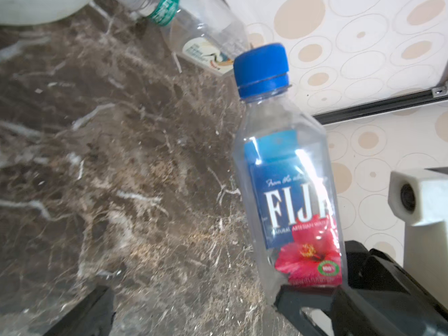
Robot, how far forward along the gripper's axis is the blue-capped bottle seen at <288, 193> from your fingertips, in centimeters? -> ~4.5 centimeters
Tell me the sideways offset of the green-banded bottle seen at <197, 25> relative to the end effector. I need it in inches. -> left: 0.8 inches
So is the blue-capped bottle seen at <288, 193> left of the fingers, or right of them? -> right
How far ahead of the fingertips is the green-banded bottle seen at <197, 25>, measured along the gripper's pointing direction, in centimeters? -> ~20.1 centimeters
